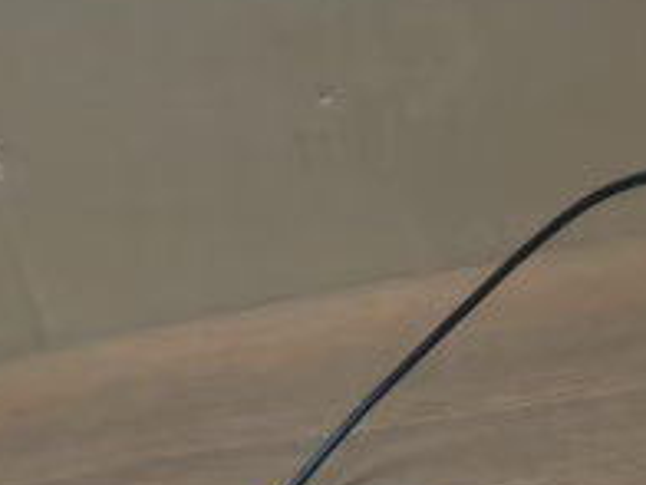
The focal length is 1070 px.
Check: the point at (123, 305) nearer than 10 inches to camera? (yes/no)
no

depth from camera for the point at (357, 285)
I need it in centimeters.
63.9

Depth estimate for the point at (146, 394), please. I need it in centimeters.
56.3

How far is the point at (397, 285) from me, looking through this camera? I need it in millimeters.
627

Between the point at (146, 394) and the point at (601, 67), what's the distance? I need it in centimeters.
30.5

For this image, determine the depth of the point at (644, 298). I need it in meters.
0.553

